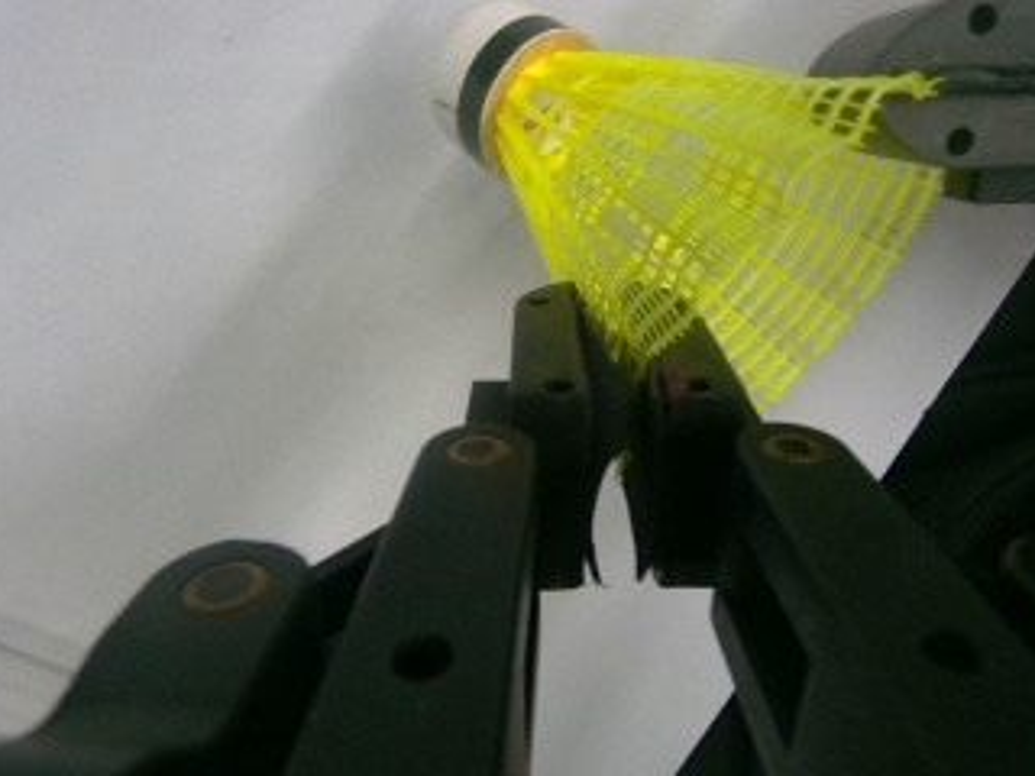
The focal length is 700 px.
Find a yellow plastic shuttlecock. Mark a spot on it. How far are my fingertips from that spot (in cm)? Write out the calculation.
Where the fingertips would meet: at (594, 358), depth ≈ 10.8 cm
Yellow plastic shuttlecock: at (706, 205), depth ≈ 9.9 cm
Forward = object depth - fingertip depth = 9.9 - 10.8 = -0.9 cm
Right of the fingertips ≈ 1.6 cm
Down from the fingertips ≈ -2.1 cm
Total distance = sqrt(forward^2 + right^2 + down^2) = sqrt((-0.9)^2 + 1.6^2 + (-2.1)^2) = 2.8 cm
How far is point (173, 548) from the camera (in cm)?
15.2
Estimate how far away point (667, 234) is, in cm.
10.1
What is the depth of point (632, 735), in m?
0.201
